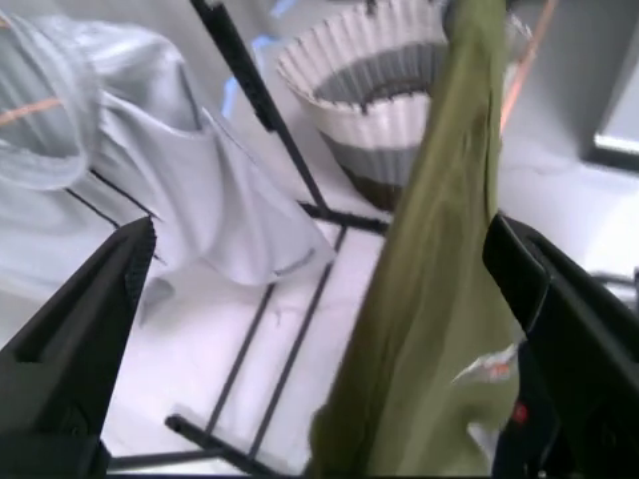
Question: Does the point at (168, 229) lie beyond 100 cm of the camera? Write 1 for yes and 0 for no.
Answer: 0

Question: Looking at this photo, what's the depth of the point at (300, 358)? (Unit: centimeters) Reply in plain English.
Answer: The point at (300, 358) has a depth from the camera of 119.5 cm.

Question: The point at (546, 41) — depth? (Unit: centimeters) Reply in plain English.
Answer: From where the picture was taken, the point at (546, 41) is about 140.2 cm away.

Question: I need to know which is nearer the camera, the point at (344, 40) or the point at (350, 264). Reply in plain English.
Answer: Comparing the point at (344, 40) with the point at (350, 264), the nearer to the camera is the point at (344, 40).

